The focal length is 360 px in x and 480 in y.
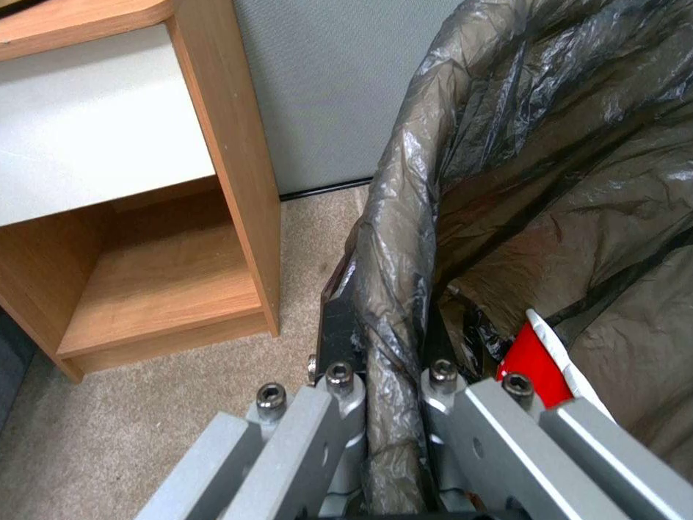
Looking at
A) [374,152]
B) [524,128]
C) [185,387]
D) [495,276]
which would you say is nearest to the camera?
[524,128]

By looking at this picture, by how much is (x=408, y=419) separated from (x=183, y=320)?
23.57 inches

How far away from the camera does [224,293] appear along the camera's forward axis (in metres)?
0.638

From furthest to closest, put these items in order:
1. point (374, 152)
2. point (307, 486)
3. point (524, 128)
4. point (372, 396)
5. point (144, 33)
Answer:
point (374, 152) → point (144, 33) → point (524, 128) → point (372, 396) → point (307, 486)

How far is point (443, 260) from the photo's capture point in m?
0.207

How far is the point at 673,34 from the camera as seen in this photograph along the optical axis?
0.159m

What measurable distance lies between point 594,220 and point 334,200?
669mm

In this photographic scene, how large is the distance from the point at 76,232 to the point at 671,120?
0.843 metres

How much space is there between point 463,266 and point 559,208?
59mm

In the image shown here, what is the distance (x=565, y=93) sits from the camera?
0.156m

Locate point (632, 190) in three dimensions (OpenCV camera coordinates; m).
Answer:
(0.158, -0.029, 0.198)

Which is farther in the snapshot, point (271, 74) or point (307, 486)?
point (271, 74)

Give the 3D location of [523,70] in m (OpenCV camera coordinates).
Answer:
(0.071, -0.056, 0.143)

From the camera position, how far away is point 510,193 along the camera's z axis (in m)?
0.197

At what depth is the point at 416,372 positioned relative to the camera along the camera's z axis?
10.2 centimetres

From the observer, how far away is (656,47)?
16.1 centimetres

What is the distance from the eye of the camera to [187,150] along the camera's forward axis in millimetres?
443

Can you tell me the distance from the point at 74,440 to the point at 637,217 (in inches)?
29.94

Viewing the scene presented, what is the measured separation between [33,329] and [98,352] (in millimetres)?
96

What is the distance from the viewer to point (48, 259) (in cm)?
60.7

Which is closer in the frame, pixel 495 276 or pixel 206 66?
pixel 495 276

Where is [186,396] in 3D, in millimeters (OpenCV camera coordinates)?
(-272, 175, 605)
